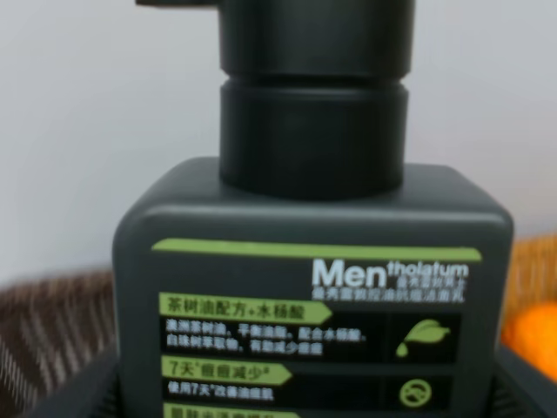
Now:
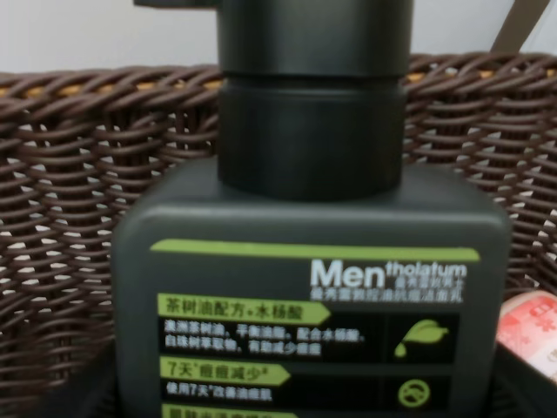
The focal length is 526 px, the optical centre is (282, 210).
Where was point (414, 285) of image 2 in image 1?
moved
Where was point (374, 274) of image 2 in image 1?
moved
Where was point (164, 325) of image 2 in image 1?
moved
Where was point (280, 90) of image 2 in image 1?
moved
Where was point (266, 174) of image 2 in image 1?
moved
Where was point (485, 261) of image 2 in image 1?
moved
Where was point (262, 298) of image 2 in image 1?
moved
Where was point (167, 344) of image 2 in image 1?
moved
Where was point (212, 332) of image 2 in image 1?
moved
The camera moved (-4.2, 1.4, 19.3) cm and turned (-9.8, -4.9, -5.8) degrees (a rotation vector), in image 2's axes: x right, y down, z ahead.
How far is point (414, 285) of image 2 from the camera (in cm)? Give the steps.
In image 1: it moved, so can't triangulate
Depth by eye ≈ 7.2 cm
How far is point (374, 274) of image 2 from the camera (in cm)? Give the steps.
In image 1: it moved, so can't triangulate
Depth by eye ≈ 7.2 cm
